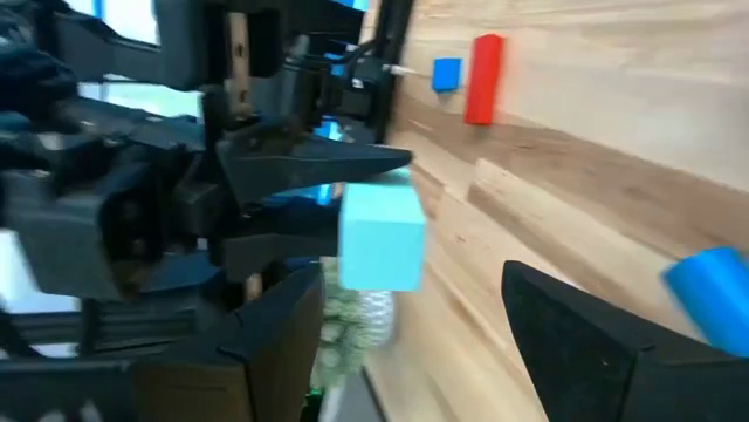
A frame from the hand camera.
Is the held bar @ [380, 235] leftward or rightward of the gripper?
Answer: left
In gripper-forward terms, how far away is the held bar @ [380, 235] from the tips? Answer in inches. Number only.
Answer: 1.3
